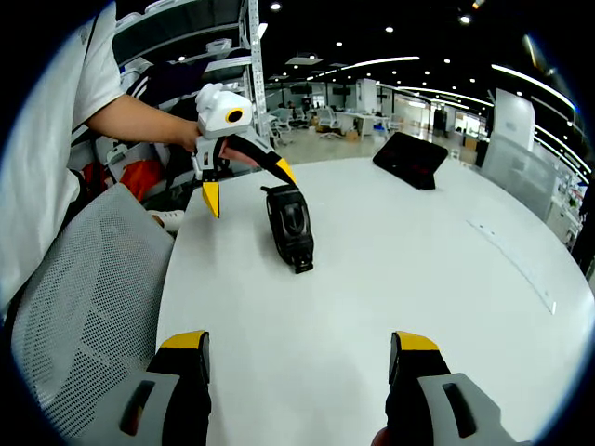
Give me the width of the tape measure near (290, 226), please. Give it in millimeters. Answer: About 48 millimeters, judging by the image.
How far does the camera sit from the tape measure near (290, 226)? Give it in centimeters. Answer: Somewhere near 22.6 centimeters.
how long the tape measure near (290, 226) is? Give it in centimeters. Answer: That's around 10.9 centimeters.
